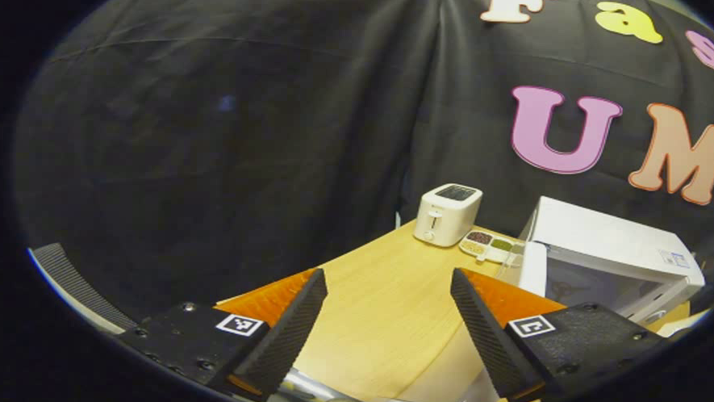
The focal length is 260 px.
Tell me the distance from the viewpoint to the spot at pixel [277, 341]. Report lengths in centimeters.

around 7.7 cm

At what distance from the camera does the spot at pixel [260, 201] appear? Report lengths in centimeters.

around 62.9 cm

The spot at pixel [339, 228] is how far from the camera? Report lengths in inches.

around 33.5 in

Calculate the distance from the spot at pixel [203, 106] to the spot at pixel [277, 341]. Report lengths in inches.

around 21.8 in

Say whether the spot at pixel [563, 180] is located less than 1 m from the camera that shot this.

yes

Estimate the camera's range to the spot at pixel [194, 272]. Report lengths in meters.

around 0.564 m

